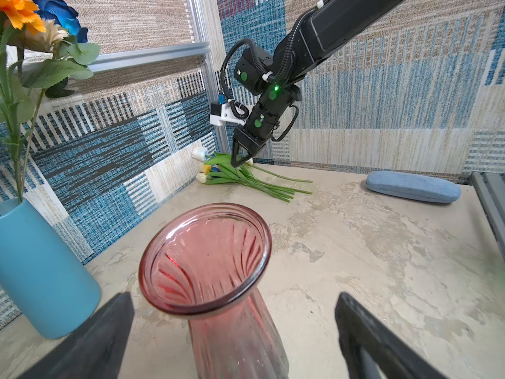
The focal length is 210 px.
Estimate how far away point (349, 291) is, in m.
0.329
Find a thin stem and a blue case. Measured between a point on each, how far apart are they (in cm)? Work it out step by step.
Thin stem: pixel (254, 166), depth ≈ 74.9 cm
Blue case: pixel (402, 184), depth ≈ 46.3 cm
Difference in the image plane ≈ 29.8 cm
Depth difference = 74.9 - 46.3 = 28.6 cm
Distance = √(difference in the image plane² + depth difference²) = √(29.8² + 28.6²) = 41.3 cm
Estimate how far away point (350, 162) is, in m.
0.652
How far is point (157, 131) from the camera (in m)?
0.665
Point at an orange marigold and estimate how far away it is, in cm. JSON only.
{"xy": [29, 17], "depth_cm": 23.2}
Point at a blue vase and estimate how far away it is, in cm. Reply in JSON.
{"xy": [17, 245], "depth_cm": 29.3}
